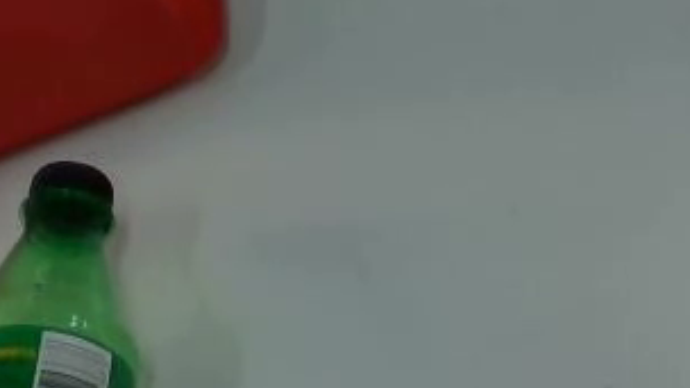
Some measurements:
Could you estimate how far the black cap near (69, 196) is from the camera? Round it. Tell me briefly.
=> Measured from the camera, the black cap near (69, 196) is 48 cm away.
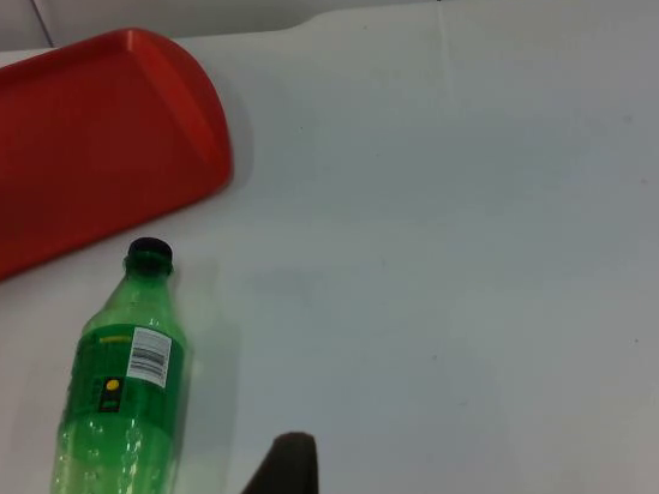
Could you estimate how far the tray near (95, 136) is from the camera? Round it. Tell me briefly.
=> Measured from the camera, the tray near (95, 136) is 63 cm away.
